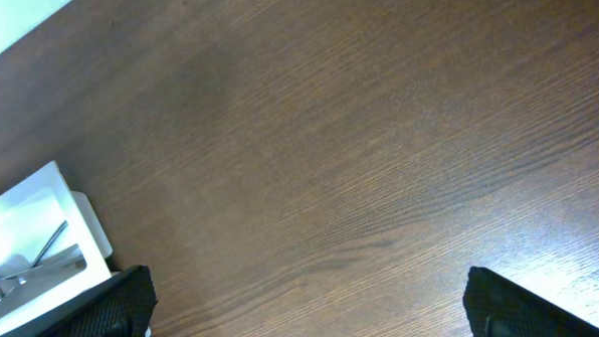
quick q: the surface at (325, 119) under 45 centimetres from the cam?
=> yes
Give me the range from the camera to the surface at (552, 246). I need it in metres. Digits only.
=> 0.289
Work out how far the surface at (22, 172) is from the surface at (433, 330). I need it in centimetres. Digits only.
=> 50.1
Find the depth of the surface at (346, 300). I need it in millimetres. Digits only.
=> 327
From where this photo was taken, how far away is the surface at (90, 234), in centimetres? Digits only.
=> 32.7
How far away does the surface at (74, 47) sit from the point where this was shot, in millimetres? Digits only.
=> 389
